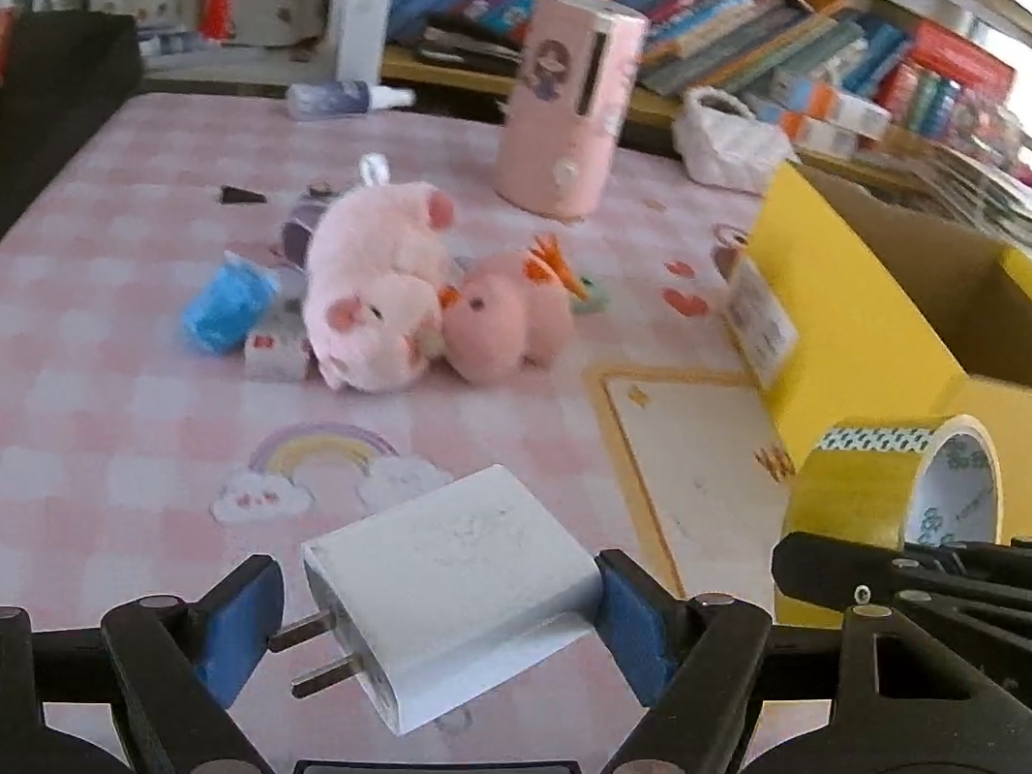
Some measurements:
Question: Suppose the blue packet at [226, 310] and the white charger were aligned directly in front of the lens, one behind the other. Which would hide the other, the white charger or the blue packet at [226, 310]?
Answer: the white charger

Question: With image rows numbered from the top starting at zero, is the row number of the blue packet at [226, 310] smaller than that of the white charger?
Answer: yes

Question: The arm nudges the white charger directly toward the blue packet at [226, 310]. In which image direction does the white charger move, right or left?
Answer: left

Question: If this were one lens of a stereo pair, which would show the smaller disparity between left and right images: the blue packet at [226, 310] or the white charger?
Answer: the blue packet

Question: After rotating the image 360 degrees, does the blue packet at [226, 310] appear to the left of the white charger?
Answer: yes

